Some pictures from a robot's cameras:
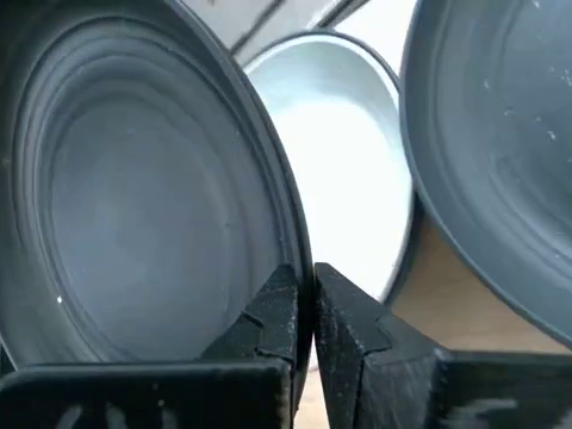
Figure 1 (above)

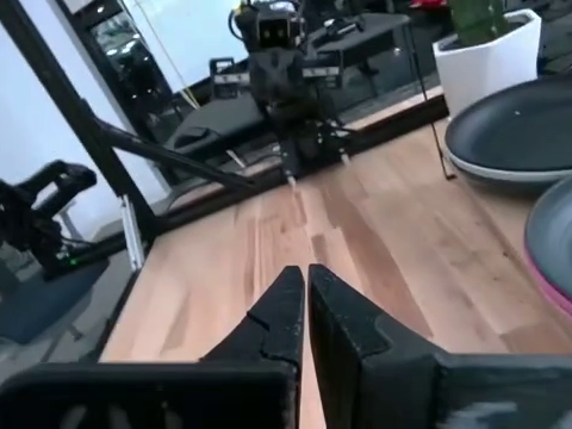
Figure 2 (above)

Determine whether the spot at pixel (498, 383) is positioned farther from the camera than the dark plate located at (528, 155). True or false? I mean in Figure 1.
false

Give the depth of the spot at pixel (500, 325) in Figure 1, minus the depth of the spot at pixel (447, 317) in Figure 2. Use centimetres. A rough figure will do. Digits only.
-19

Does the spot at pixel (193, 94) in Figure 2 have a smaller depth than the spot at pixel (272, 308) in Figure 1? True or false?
false

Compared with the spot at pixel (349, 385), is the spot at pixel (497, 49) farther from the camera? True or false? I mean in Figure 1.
true

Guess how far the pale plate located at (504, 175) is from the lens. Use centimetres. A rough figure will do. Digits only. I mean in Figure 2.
35

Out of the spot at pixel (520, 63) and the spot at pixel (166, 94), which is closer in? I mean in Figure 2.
spot at pixel (520, 63)

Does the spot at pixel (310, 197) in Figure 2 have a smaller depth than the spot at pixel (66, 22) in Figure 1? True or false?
false

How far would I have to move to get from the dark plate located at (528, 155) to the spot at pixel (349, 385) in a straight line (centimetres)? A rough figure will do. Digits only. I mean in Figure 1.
11

